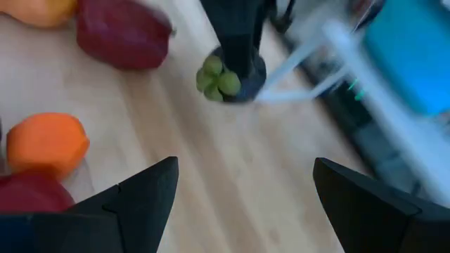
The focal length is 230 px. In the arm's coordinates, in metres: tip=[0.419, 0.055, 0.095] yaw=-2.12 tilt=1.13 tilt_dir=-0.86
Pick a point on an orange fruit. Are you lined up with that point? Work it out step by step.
Orange fruit: at (46, 143)
Going straight down, the gripper lands at: (165, 223)
Error right in the picture ≈ -0.091 m
Error up in the picture ≈ 0.022 m
Picture right, in the arm's axes = (cos(yaw), sin(yaw)) = (cos(-2.12), sin(-2.12)) = (-0.522, -0.853)
Picture up, in the arm's axes = (-sin(yaw), cos(yaw)) = (0.853, -0.522)
Move = error right * picture right + error up * picture up = -0.091 * (-0.522, -0.853) + 0.022 * (0.853, -0.522) = (0.066, 0.066) m
Target = tip + move = (0.419, 0.055) + (0.066, 0.066) = (0.485, 0.121) m
Distance to move = sqrt(0.066^2 + 0.066^2) = 0.093 m
Lined up (within 0.02 m)? 0.093 >= 0.02, so no
